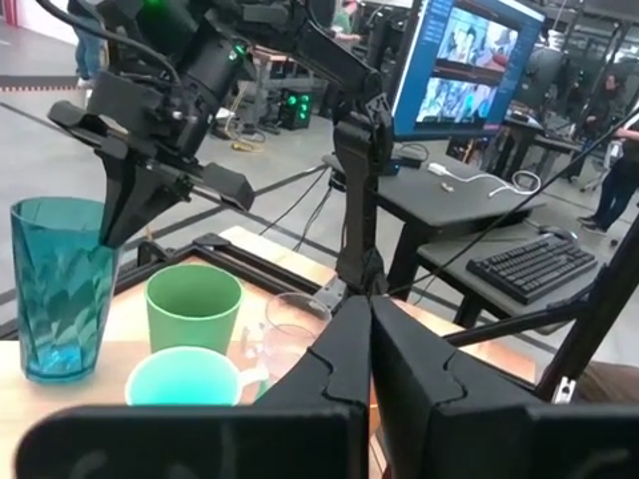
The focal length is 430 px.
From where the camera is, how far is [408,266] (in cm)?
110.8

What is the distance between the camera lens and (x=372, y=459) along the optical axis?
0.405 meters

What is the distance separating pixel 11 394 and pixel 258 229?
2.608 m

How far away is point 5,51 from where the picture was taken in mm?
5006

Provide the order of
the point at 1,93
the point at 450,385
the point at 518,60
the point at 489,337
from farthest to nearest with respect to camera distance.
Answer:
the point at 1,93
the point at 518,60
the point at 489,337
the point at 450,385

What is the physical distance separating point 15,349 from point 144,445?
1.661 feet

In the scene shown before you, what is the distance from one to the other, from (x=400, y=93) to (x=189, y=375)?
0.880 m

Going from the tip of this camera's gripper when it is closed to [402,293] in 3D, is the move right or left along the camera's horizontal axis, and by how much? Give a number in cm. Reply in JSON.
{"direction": "right", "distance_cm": 19.7}

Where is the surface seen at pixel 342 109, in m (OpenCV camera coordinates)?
(0.031, -0.172, 0.571)

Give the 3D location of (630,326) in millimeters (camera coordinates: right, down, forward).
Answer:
(2200, 617, 2954)

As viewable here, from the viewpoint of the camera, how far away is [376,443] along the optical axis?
1.334 feet

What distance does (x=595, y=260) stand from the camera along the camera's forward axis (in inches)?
47.23

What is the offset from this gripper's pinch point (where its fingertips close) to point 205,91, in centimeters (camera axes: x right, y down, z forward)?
(-11.2, -14.9, 26.7)

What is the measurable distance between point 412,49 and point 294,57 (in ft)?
2.129

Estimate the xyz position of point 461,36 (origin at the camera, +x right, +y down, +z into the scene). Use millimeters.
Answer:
(371, -531, 1114)

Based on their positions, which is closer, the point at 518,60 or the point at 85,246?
the point at 85,246

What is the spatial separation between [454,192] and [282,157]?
3.290 metres

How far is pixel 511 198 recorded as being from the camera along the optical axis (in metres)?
1.343

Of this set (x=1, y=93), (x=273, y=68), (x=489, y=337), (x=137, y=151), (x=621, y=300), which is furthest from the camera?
(x=273, y=68)

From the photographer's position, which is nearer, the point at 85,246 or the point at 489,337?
the point at 85,246

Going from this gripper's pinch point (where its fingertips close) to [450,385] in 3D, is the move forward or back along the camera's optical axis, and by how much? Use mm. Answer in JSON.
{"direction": "back", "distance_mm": 47}

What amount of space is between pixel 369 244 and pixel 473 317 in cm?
42.9

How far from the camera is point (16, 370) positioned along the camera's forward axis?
0.416 meters

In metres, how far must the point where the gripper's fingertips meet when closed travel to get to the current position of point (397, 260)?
1.038

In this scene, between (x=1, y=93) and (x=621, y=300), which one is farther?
(x=1, y=93)

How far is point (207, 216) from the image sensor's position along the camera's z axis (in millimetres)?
2998

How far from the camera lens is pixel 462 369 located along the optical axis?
0.067 meters
